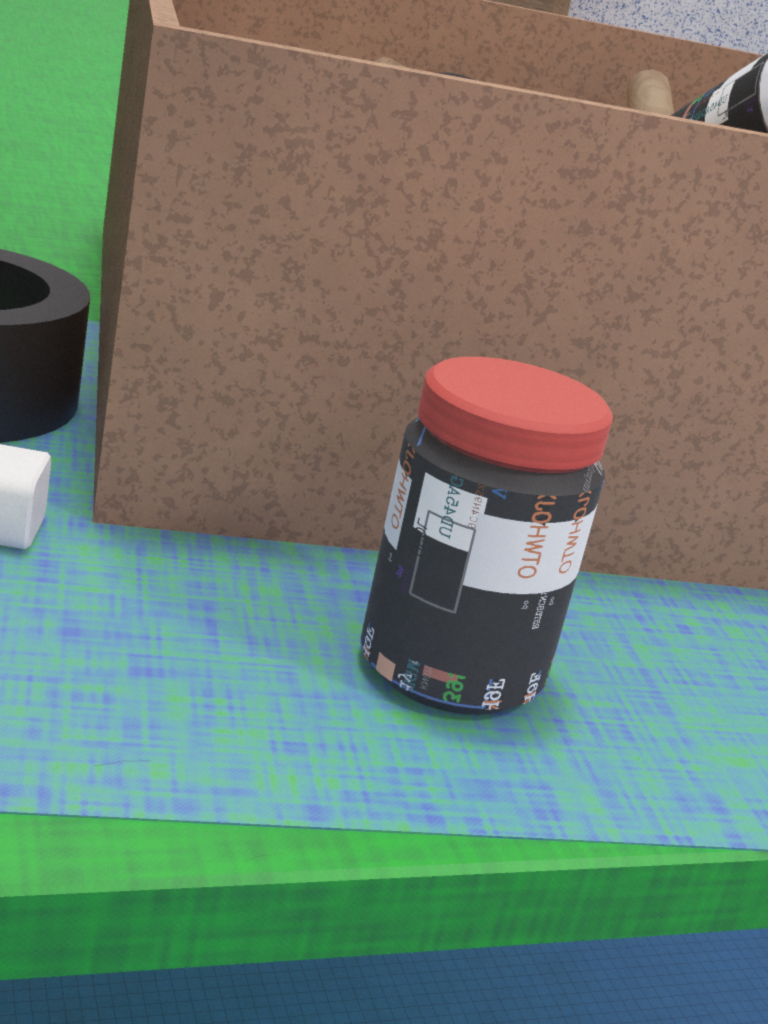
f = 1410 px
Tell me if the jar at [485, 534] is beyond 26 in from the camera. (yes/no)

no

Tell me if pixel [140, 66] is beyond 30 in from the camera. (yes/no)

no

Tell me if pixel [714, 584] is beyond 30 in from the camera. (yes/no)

no

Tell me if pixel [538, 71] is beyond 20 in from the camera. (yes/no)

yes

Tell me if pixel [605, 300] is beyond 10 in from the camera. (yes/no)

yes

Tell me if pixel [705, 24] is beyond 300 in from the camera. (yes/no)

no

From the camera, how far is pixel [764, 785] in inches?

The estimated depth of pixel [764, 785] from the camera is 16.8 in.

